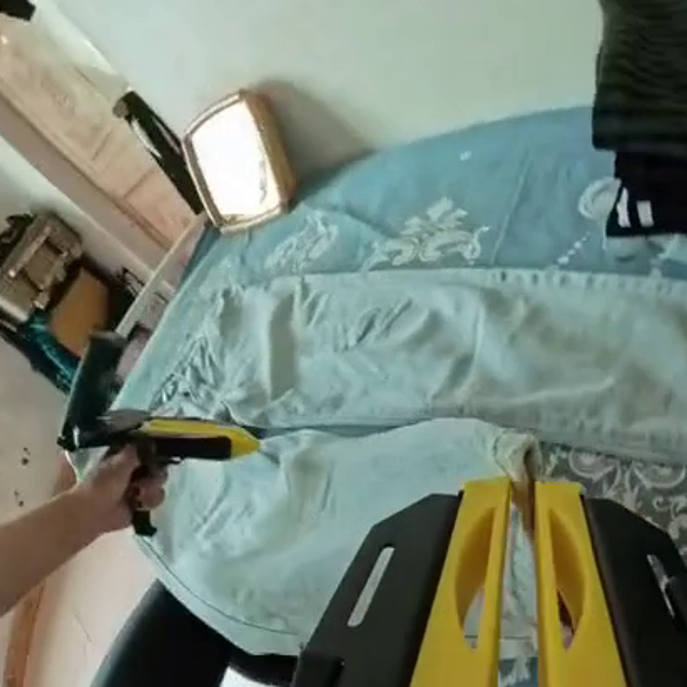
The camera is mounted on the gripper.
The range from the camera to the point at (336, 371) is 652 mm.
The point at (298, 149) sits 1225 mm from the camera.
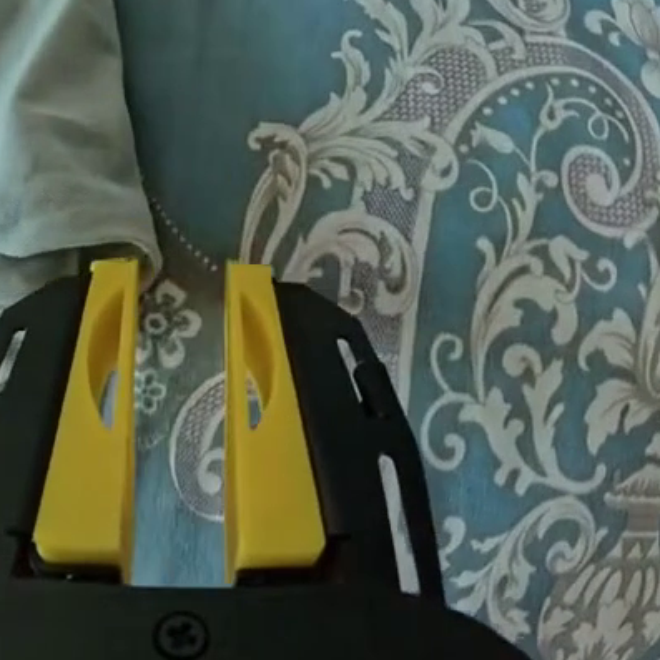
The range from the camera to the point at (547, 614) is 159 mm.
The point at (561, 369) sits 163 mm from the camera.
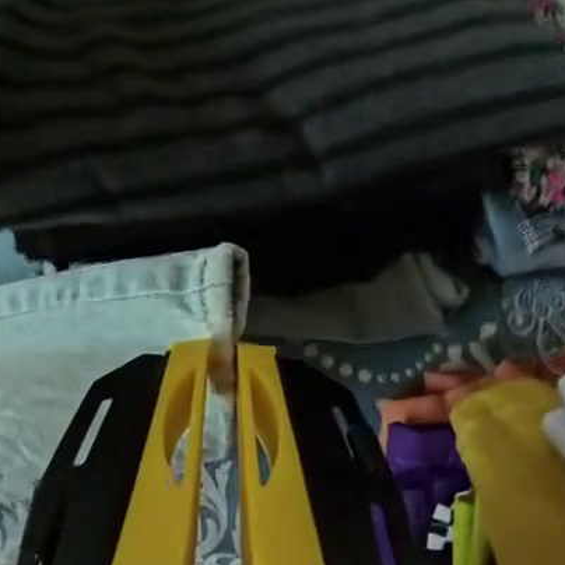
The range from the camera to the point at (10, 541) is 215 mm.
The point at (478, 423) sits 176 mm from the camera.
